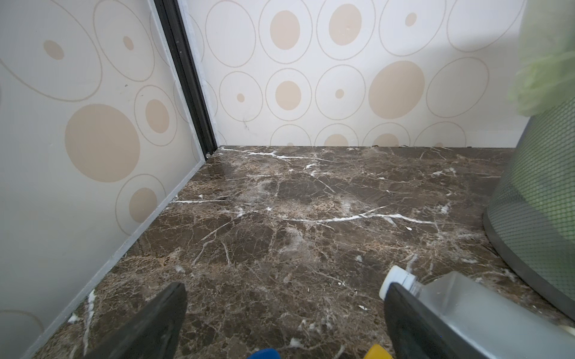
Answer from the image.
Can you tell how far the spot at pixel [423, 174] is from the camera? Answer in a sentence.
In this image, the depth of the spot at pixel [423, 174] is roughly 34.2 centimeters.
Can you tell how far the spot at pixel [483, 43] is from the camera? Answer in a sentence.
In this image, the depth of the spot at pixel [483, 43] is roughly 35.2 centimeters.
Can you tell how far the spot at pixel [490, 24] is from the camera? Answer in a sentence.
In this image, the depth of the spot at pixel [490, 24] is roughly 33.8 centimeters.
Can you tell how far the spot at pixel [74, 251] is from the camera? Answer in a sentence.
In this image, the depth of the spot at pixel [74, 251] is roughly 25.3 centimeters.
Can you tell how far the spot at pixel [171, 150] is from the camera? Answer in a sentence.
In this image, the depth of the spot at pixel [171, 150] is roughly 41.5 centimeters.
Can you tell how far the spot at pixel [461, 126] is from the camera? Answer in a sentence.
In this image, the depth of the spot at pixel [461, 126] is roughly 42.5 centimeters.
